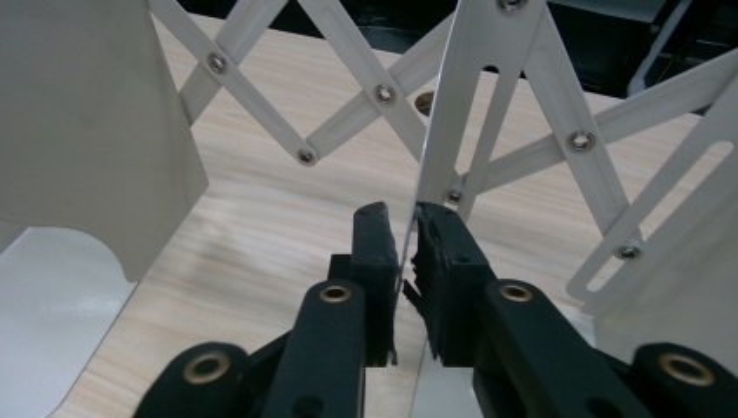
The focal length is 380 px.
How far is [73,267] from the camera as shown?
0.215m

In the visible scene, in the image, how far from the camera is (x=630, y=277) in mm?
172

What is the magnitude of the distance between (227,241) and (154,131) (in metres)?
0.079

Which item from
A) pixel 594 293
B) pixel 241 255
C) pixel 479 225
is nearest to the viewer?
pixel 594 293

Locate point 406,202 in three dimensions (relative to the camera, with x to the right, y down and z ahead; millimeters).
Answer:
(26, -4, 260)

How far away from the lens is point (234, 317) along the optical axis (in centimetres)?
19.8

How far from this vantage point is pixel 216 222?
24.1cm

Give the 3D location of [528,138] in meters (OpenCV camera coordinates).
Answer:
(0.135, -0.059, 0.317)

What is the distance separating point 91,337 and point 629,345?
0.261 metres

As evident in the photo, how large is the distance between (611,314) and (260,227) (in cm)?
20.2

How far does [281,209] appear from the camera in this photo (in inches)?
9.86

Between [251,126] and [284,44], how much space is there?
15.6cm

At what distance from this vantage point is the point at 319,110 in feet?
1.088

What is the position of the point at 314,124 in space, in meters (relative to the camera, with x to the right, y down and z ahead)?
(-0.045, -0.070, 0.318)

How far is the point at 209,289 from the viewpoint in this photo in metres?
0.209

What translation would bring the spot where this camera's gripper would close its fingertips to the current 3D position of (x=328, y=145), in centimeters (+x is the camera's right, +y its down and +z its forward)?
(-2.9, -3.8, 7.6)

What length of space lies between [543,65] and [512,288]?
87mm

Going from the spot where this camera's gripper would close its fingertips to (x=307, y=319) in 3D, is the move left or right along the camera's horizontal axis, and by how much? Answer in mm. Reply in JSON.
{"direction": "left", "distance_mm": 19}

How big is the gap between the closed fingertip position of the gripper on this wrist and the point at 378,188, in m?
0.157

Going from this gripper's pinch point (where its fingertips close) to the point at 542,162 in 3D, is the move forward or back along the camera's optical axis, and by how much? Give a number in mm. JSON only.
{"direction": "forward", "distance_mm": 37}

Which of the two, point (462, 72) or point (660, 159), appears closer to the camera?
point (462, 72)

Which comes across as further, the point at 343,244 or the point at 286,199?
the point at 286,199

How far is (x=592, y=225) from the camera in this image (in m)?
0.252

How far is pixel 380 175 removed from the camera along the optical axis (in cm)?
27.8

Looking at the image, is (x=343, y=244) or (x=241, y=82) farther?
(x=343, y=244)

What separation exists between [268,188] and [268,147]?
0.047 m

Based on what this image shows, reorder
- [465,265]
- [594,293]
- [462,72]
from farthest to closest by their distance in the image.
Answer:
1. [594,293]
2. [462,72]
3. [465,265]
